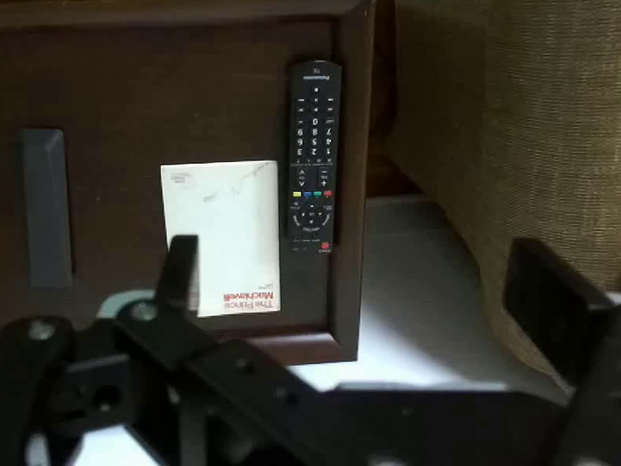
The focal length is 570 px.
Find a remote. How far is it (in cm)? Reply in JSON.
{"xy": [313, 77], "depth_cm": 56.1}
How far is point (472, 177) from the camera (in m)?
0.853
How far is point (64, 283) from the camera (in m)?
0.638
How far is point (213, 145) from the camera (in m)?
0.599
